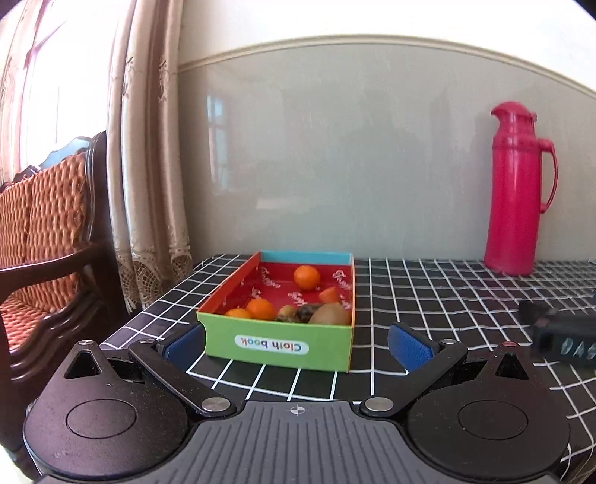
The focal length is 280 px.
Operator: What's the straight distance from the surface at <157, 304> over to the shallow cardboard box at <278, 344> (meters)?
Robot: 0.262 m
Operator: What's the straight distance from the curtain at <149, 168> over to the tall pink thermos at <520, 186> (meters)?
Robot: 0.871 m
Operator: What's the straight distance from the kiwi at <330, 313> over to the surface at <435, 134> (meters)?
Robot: 0.529 m
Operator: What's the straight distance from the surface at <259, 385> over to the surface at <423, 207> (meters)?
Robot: 0.548 m
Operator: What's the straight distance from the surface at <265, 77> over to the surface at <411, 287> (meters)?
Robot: 0.596 m
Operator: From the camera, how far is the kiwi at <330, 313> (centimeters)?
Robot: 28.2 cm
